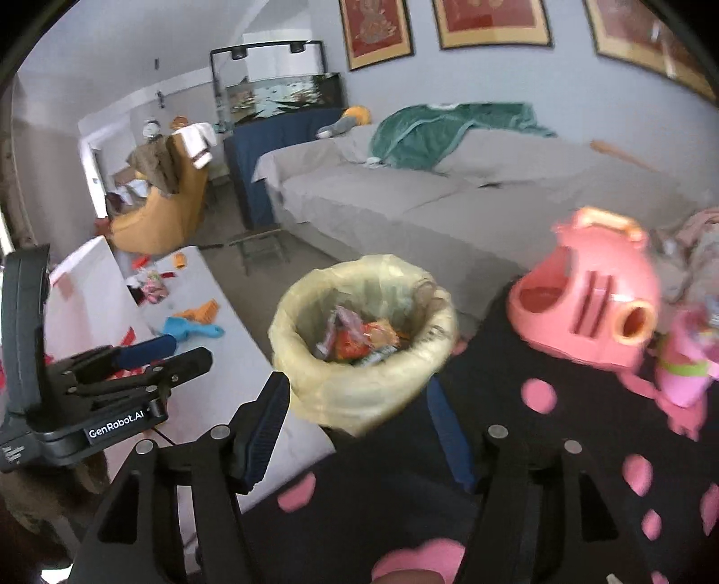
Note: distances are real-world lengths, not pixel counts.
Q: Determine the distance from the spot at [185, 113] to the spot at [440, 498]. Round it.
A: 237 inches.
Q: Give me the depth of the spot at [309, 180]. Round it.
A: 57 inches.
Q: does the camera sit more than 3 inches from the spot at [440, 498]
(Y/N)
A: Y.
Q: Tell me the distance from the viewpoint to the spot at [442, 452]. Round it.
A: 9 inches.
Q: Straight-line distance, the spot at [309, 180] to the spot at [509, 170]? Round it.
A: 41 inches.
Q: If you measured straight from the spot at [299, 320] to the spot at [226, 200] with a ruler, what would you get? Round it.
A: 148 inches.
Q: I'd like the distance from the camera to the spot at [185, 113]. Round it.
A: 138 inches.
